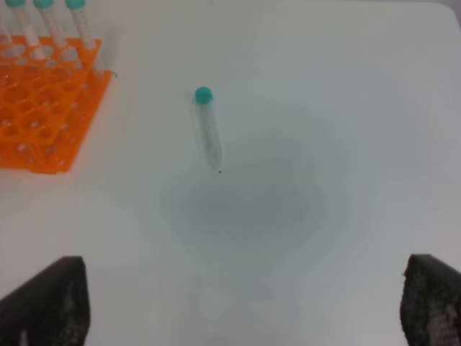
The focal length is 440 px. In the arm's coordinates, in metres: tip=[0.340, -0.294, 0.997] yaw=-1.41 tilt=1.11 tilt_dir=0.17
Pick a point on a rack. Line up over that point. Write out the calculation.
Rack: pixel (44, 109)
Going straight down, the gripper lands: below the picture
Error right in the picture: about -0.189 m
Error up in the picture: about 0.299 m
Picture right, in the arm's axes = (cos(yaw), sin(yaw)) = (cos(-1.41), sin(-1.41)) = (0.160, -0.987)
Picture up, in the arm's axes = (-sin(yaw), cos(yaw)) = (0.987, 0.160)
Move = error right * picture right + error up * picture up = -0.189 * (0.160, -0.987) + 0.299 * (0.987, 0.160) = (0.265, 0.234) m
Goal = tip + move = (0.340, -0.294) + (0.265, 0.234) = (0.605, -0.060) m
Length of the move = sqrt(0.265^2 + 0.234^2) = 0.354 m
Lined up before moving (within 0.02 m)? 0.354 >= 0.02, so no
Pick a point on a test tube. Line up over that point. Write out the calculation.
Test tube: pixel (207, 130)
Going straight down, the gripper lands: below the picture
Error right in the picture: about -0.020 m
Error up in the picture: about 0.314 m
Picture right, in the arm's axes = (cos(yaw), sin(yaw)) = (cos(-1.41), sin(-1.41)) = (0.160, -0.987)
Picture up, in the arm's axes = (-sin(yaw), cos(yaw)) = (0.987, 0.160)
Move = error right * picture right + error up * picture up = -0.020 * (0.160, -0.987) + 0.314 * (0.987, 0.160) = (0.307, 0.070) m
Goal = tip + move = (0.340, -0.294) + (0.307, 0.070) = (0.647, -0.224) m
Length of the move = sqrt(0.307^2 + 0.070^2) = 0.315 m
Lined up before moving (within 0.02 m)? 0.315 >= 0.02, so no
